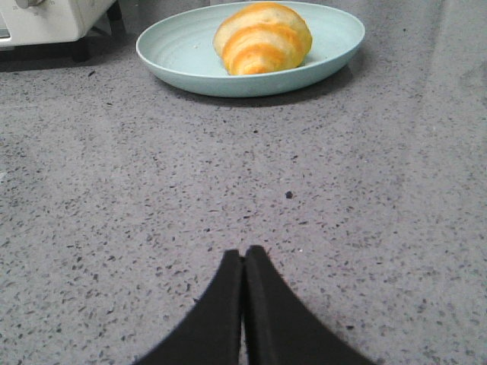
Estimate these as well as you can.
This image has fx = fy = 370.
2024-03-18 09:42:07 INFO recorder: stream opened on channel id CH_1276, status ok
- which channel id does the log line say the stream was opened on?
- it's CH_1276
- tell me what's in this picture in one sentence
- a speckled grey countertop with a ridged, golden bread-like item on a pale blue-green plate near the top, part of a whitish object in the top left corner, and a dark pointed gripper tip at the bottom.
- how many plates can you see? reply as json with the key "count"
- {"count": 1}
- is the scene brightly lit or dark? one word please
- bright
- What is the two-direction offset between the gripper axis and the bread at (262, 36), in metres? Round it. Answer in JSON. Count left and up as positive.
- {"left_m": -0.02, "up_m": 0.07}
